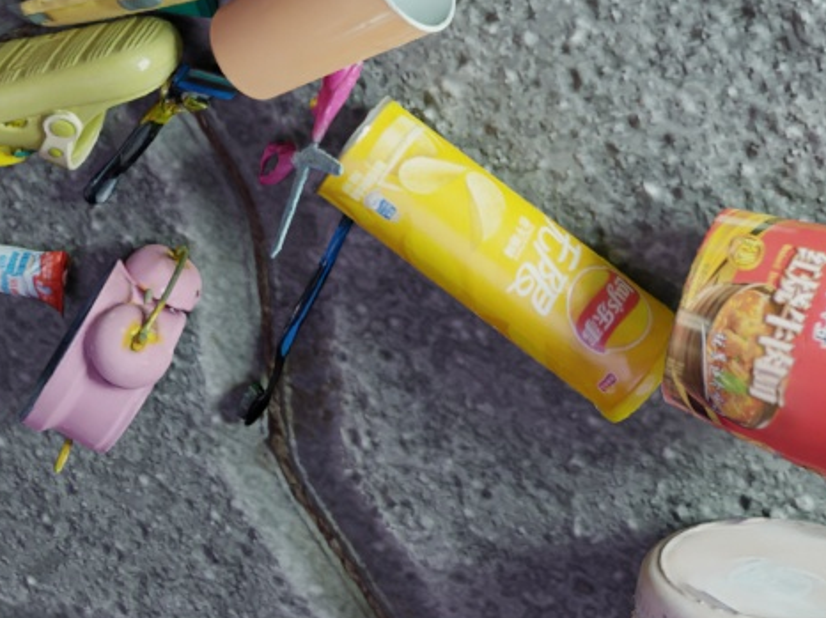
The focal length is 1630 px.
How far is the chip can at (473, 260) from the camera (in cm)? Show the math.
Opposite edges: (348, 141), (660, 383)
True span parallel to the image plane ~ 22.0 cm
Span in the image = sqrt((660 - 348)**2 + (383 - 141)**2) = 395 px
Depth = focal length * true span / span in the image = 1630 * 22.0 / 395 = 90.8 cm
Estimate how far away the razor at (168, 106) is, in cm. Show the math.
Opposite edges: (84, 196), (227, 79)
True span parallel to the image plane ~ 11.2 cm
Span in the image = sqrt((227 - 84)**2 + (196 - 79)**2) = 185 px
Depth = focal length * true span / span in the image = 1630 * 11.2 / 185 = 98.7 cm
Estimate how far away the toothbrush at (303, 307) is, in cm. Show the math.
Opposite edges: (349, 217), (246, 424)
True span parallel to the image plane ~ 14.4 cm
Span in the image = sqrt((349 - 246)**2 + (424 - 217)**2) = 231 px
Depth = focal length * true span / span in the image = 1630 * 14.4 / 231 = 101.6 cm
